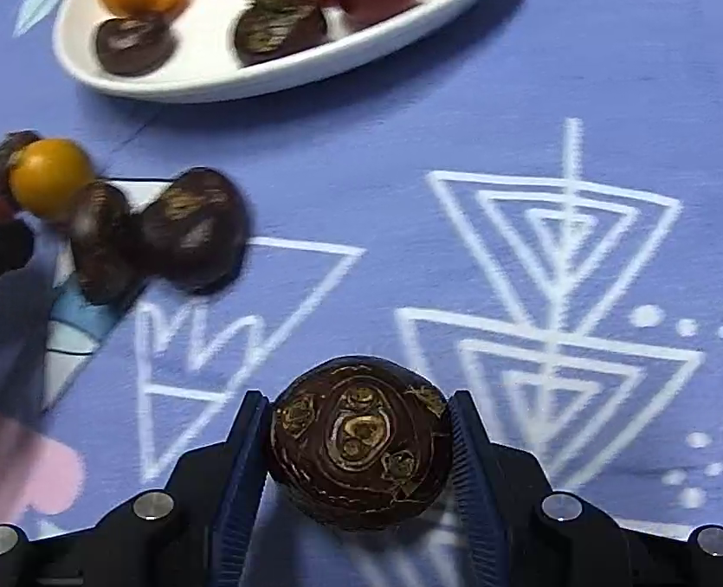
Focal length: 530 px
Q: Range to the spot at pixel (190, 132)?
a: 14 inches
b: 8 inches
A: b
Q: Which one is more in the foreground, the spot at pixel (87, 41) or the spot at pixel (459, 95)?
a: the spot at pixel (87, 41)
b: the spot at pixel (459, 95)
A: b
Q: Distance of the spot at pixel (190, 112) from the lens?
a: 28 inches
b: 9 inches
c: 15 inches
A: b
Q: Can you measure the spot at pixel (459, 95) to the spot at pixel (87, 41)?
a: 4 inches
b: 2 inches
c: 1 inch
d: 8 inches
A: d
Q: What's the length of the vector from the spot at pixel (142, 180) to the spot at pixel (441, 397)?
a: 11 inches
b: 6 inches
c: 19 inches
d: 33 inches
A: b
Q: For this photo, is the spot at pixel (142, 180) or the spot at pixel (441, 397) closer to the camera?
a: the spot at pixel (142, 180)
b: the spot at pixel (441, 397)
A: b
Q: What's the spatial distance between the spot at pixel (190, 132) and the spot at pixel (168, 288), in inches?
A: 3 inches
